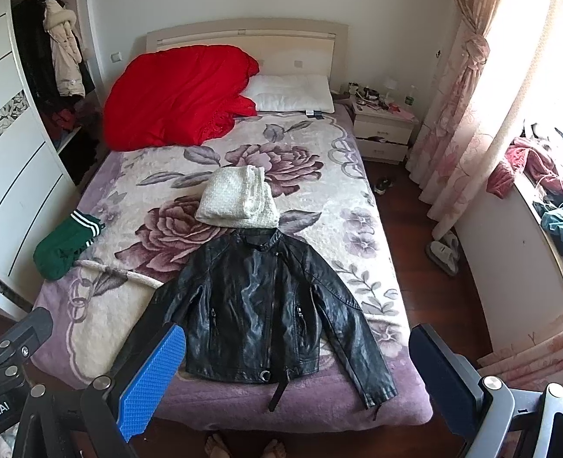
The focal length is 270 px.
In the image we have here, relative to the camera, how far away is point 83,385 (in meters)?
0.540

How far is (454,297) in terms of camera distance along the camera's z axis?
1213mm

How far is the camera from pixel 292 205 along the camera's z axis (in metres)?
0.991

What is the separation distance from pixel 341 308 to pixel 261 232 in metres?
0.350

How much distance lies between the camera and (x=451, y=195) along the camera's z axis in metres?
1.243

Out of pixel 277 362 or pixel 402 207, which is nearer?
pixel 277 362

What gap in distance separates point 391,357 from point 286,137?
3.456ft

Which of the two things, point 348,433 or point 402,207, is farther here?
point 402,207

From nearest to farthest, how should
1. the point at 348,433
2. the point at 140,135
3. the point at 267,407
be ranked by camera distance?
the point at 267,407
the point at 348,433
the point at 140,135

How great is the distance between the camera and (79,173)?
157.7 cm

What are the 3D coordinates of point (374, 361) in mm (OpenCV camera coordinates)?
(247, 352, 628)

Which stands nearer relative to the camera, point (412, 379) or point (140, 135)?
point (412, 379)

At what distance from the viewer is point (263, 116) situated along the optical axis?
1.392 metres

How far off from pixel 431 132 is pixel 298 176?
93.3cm

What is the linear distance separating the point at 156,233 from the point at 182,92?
29.93 inches

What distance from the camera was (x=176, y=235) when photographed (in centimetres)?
87.9

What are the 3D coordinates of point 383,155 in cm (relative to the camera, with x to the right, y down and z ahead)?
(69.3, -52.0, 172.4)

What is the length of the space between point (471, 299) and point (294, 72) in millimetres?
1715

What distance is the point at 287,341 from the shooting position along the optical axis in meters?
0.642

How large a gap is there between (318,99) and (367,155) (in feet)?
1.788

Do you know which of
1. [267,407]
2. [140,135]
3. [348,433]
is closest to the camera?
[267,407]

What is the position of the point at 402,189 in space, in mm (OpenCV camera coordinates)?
(812, -275, 1681)

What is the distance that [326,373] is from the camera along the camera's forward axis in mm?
627
